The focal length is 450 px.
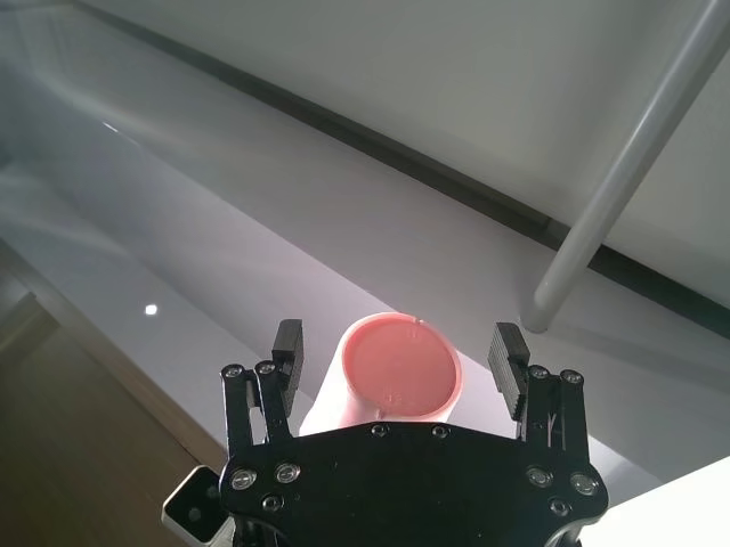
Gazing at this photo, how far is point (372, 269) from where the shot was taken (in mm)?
839

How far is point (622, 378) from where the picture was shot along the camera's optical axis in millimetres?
732

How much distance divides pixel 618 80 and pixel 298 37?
0.708m

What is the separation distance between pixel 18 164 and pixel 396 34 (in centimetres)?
164.7

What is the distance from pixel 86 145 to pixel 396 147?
33.69 inches

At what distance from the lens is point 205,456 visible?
114.5 cm

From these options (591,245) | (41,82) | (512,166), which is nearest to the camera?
(591,245)

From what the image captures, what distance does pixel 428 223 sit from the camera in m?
0.959

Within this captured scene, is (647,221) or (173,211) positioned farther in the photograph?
(173,211)

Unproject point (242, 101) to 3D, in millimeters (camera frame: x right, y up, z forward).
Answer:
(-345, 488, 1234)

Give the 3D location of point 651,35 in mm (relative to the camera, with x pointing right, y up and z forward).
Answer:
(412, 352, 645)

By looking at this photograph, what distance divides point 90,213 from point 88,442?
2.545 feet

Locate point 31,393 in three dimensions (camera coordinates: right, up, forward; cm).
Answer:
(-96.3, -33.0, 127.4)

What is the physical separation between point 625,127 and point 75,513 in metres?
1.457

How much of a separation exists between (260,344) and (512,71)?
35.33 inches

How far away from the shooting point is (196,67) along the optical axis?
1354 millimetres

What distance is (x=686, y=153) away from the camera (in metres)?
0.695

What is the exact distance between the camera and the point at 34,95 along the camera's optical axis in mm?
1246

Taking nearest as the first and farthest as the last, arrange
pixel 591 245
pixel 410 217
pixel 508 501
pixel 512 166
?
pixel 508 501 → pixel 591 245 → pixel 512 166 → pixel 410 217

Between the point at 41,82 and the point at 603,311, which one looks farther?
the point at 41,82

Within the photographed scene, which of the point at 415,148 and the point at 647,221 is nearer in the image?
the point at 647,221

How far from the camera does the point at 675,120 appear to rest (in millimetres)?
517

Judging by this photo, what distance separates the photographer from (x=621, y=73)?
2.266ft
